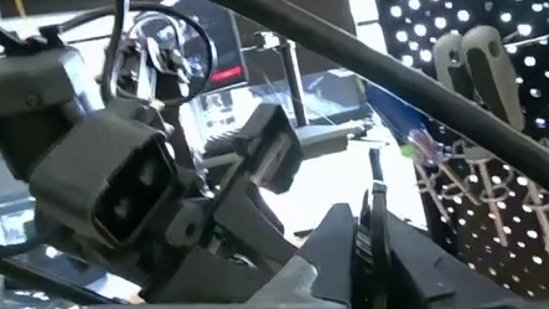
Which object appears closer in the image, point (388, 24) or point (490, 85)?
point (490, 85)

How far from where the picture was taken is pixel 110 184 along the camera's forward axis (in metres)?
0.179

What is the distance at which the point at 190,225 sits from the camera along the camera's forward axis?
20.2 cm

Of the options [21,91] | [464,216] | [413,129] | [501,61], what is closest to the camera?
[21,91]

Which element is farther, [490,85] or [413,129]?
[413,129]

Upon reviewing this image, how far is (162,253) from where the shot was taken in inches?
7.90

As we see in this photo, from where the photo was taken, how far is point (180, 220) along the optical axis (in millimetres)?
202

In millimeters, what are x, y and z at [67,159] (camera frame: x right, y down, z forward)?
(-88, 2, 184)

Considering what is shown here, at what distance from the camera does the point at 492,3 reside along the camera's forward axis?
0.304 m

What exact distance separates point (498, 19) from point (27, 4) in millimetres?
3237

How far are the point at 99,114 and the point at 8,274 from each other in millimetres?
538

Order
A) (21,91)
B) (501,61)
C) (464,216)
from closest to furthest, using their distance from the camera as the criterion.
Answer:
(21,91) < (501,61) < (464,216)

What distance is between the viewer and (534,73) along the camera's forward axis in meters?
0.277

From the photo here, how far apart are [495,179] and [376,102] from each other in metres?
0.127

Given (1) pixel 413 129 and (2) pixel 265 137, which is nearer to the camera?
(2) pixel 265 137

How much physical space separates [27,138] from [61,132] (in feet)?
0.051

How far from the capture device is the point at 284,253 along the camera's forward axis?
0.192 m

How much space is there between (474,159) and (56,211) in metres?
0.289

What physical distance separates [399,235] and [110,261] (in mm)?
166

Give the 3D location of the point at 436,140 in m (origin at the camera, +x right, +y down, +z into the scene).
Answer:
(0.149, -0.013, 0.353)

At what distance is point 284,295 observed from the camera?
6.1 cm

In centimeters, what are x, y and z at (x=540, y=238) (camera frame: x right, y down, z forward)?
(23.3, 7.4, 32.5)

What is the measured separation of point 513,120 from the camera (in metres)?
0.264
